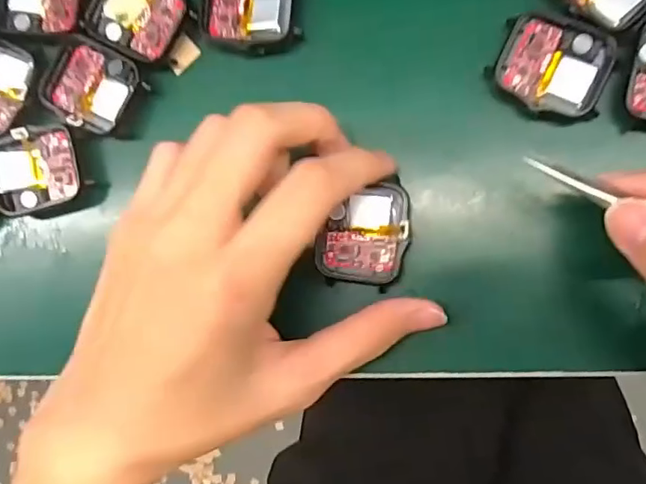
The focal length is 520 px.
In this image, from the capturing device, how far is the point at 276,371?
0.197 metres

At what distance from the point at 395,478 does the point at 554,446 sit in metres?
0.116

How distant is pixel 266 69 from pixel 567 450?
31.5cm

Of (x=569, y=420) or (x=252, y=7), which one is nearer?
(x=252, y=7)

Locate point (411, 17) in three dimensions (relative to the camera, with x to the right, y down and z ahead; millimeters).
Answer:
(41, -103, 236)

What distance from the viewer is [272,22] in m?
0.231

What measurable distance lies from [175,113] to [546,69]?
6.49 inches

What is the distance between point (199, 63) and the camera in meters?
0.245

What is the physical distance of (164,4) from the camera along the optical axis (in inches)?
9.51

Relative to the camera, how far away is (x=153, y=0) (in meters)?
0.242

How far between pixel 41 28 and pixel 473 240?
8.76 inches

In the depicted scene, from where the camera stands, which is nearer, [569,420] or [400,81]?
[400,81]

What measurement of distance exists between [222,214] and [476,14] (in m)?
0.146

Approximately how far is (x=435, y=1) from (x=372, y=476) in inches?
12.62

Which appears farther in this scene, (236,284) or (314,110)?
(314,110)

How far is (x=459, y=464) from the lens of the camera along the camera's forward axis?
1.232 feet

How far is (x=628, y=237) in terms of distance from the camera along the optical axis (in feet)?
0.527

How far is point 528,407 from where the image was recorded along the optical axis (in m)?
0.365

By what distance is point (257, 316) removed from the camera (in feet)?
0.603

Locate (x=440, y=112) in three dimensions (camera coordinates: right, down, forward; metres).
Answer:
(0.054, -0.059, 0.235)

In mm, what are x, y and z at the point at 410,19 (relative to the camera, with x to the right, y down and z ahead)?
(40, -103, 236)

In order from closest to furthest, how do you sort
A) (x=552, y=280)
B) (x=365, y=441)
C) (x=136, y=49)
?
(x=552, y=280) < (x=136, y=49) < (x=365, y=441)

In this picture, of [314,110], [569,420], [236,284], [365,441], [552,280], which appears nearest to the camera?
[236,284]
